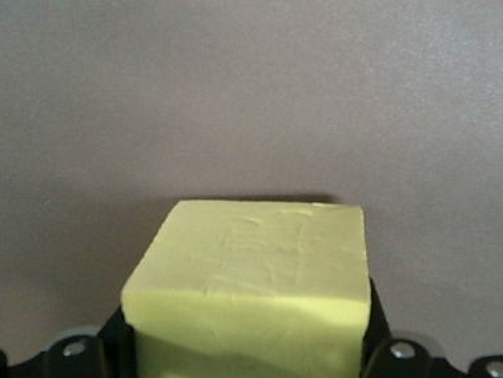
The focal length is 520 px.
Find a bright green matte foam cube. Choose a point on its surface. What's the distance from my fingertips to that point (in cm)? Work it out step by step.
Where the fingertips would meet: pixel (256, 317), depth ≈ 16.4 cm
Bright green matte foam cube: pixel (248, 293), depth ≈ 12.4 cm
Forward = object depth - fingertip depth = 12.4 - 16.4 = -4.0 cm
Right of the fingertips ≈ 0.0 cm
Down from the fingertips ≈ -2.1 cm
Distance = √(forward² + right² + down²) = √((-4.0)² + 0.0² + (-2.1)²) = 4.5 cm
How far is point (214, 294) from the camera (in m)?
0.124
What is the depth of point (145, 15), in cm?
16.7
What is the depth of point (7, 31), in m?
0.164
